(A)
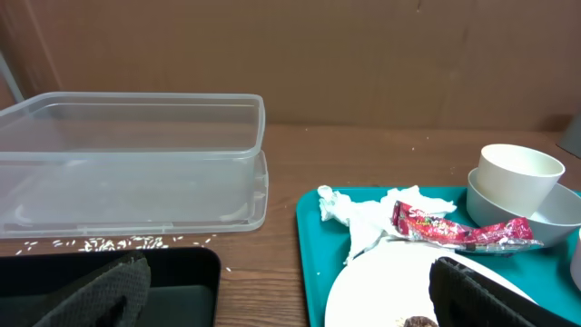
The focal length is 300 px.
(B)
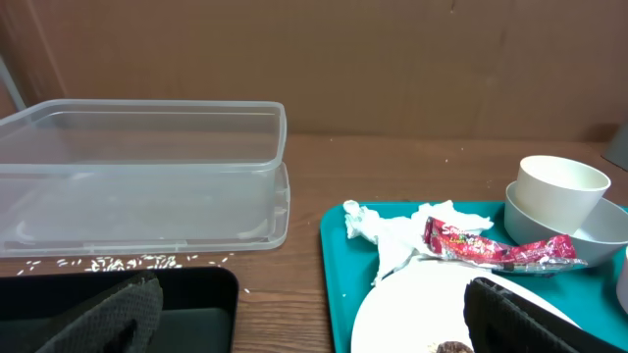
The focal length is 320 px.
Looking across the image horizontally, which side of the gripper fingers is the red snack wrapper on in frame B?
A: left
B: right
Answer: B
